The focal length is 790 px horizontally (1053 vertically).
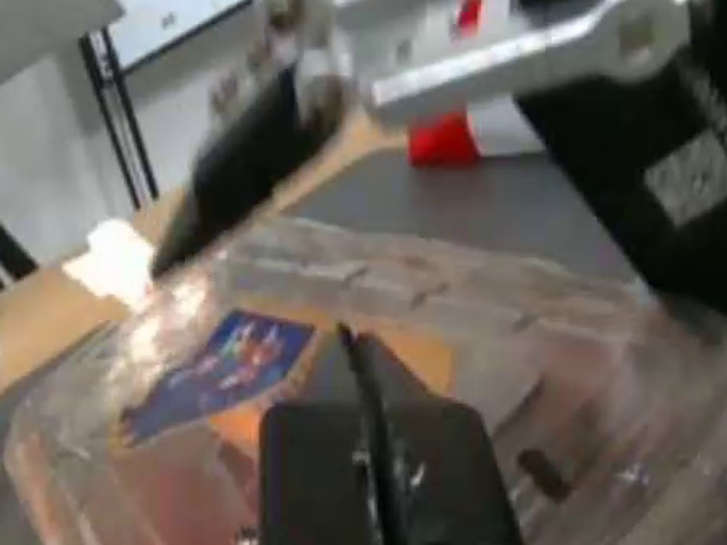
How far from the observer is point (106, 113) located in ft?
8.30

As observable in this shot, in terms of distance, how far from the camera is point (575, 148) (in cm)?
13.2

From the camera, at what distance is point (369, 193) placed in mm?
446

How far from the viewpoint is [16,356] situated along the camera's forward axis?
455 mm

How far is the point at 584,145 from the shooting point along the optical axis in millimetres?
131

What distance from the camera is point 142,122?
2874 mm

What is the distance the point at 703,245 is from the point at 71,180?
284.1 cm

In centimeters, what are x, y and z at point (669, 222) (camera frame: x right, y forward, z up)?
(4.9, 13.3, 0.6)

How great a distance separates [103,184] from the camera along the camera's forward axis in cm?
280.1

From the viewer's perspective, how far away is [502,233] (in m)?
0.32

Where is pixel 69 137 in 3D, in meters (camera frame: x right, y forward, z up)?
(-1.039, 2.719, 0.359)

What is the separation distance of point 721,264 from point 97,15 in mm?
1689

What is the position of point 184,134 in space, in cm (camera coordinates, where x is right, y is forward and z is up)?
(-68.4, 296.6, 39.1)

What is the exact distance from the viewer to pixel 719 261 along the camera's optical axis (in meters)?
0.13

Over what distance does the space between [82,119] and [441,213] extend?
2.60 m

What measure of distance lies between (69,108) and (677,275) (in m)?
2.82
